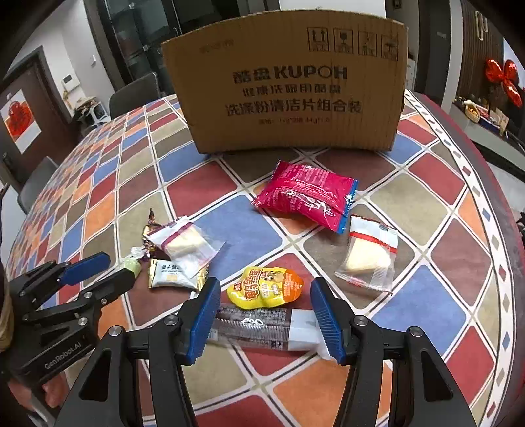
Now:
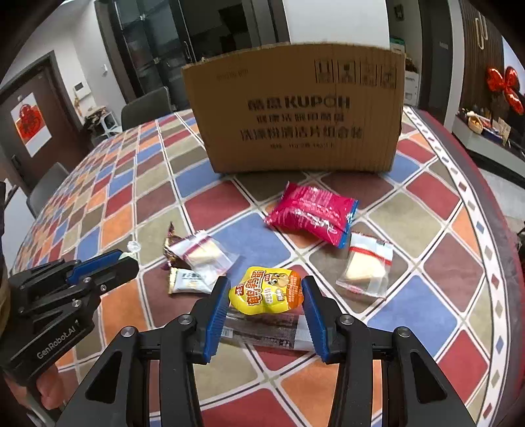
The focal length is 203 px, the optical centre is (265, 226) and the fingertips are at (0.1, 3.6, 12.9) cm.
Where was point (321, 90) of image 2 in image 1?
[315, 59]
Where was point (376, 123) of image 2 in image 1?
[376, 97]
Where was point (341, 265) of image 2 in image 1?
[340, 253]
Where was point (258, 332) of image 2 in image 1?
[246, 333]
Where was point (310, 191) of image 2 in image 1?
[303, 169]
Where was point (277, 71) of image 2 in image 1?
[266, 40]
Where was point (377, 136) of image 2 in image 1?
[377, 111]
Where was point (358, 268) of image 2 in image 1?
[360, 256]
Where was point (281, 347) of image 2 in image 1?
[273, 348]
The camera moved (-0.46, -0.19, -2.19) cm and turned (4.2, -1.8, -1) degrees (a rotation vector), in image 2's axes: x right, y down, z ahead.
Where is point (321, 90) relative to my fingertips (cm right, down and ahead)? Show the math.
Match in image 1: (315, 59)
Lens distortion: too large to triangulate
Depth: about 15.3 cm
Right of the camera: about 5.2 cm
Down from the camera: about -12.7 cm
From the fingertips = (right, down, depth) - fingertips = (5.2, -12.7, 15.3) - (0.1, 3.6, 12.9) = (5.1, -16.3, 2.4) cm
If I closed now, would that point be between the fingertips? no
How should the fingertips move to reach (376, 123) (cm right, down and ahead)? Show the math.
Match in image 1: (376, 97)
Lens distortion: too large to triangulate
Depth: about 16.4 cm
Right of the camera: about 11.2 cm
Down from the camera: about -10.4 cm
From the fingertips = (right, down, depth) - fingertips = (11.2, -10.4, 16.4) - (0.1, 3.6, 12.9) = (11.1, -14.0, 3.5) cm
If I closed now, would that point be between the fingertips? no
